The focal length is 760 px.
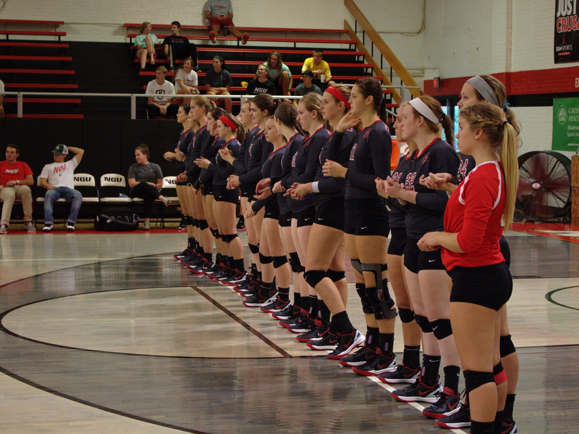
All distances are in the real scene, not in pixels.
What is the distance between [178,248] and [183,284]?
281 cm

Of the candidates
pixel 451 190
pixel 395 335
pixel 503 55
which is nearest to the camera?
pixel 451 190

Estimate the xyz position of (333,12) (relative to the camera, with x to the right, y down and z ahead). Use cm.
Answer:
(123, -567, 2097)

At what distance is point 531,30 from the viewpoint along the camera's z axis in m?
15.8

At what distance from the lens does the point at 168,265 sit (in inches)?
359

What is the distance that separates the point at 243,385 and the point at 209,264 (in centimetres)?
441

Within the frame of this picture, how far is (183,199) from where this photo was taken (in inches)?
380

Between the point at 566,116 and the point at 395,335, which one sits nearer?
the point at 395,335

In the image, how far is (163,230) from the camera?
12897 mm

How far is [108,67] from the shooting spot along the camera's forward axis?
59.7 ft

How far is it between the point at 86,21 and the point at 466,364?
1798 cm

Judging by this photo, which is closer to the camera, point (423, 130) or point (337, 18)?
point (423, 130)

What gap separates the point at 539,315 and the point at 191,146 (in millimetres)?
4525

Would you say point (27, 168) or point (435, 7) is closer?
point (27, 168)

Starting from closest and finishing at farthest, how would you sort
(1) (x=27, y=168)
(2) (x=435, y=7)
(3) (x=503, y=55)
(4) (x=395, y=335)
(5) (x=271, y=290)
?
(4) (x=395, y=335) → (5) (x=271, y=290) → (1) (x=27, y=168) → (3) (x=503, y=55) → (2) (x=435, y=7)

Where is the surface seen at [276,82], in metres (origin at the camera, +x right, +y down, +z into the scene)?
(-0.29, -2.89, 16.29)

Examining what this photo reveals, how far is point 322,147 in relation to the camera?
5278 millimetres

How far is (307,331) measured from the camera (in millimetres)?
5608

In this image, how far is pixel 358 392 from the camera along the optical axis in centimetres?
424

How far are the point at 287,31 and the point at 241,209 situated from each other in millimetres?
11484

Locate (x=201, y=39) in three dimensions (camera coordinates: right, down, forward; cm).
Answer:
(-230, -465, 1985)

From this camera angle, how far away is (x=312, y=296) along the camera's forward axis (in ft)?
18.6

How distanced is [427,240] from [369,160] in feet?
4.76
